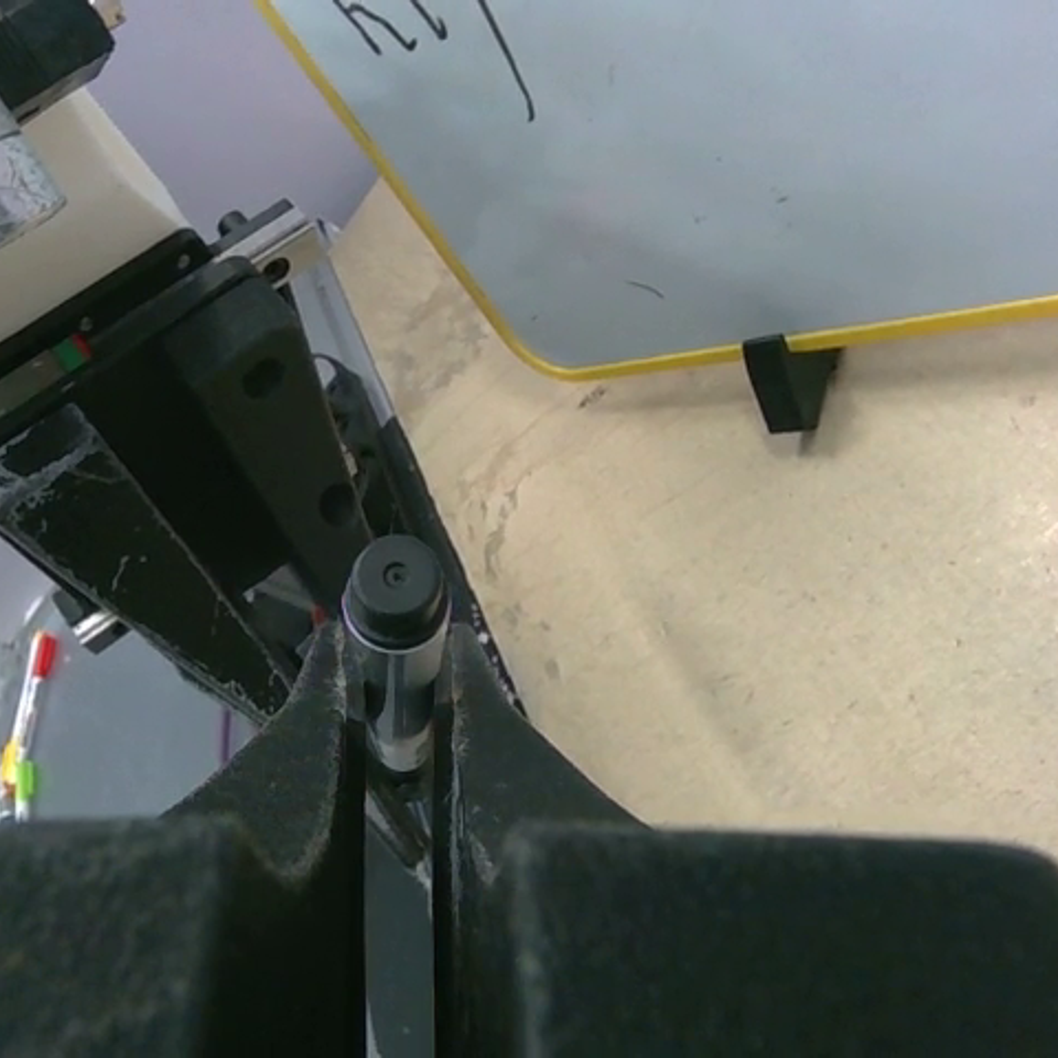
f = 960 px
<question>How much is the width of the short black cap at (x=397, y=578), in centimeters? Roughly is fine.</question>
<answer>My estimate is 1 centimeter.</answer>
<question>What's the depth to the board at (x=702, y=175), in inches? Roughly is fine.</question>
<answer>I'd say 10 inches.</answer>
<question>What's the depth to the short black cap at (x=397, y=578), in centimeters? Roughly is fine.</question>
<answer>Depth: 10 centimeters.</answer>
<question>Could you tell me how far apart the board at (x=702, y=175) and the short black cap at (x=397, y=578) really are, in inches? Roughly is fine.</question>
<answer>Best guess: 8 inches.</answer>
